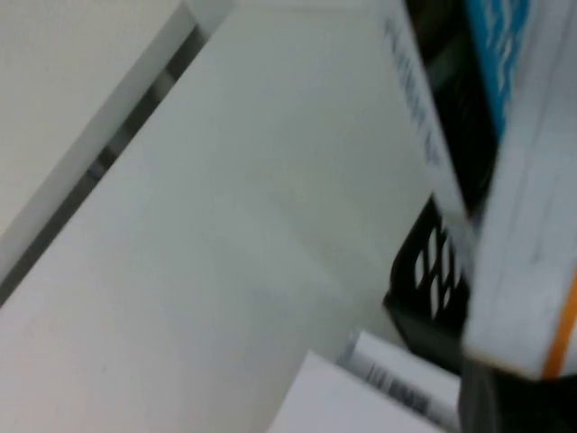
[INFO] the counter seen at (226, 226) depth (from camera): 438 mm
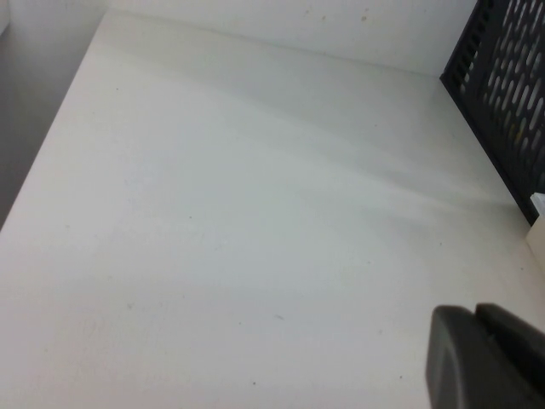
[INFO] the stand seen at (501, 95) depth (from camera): 483 mm
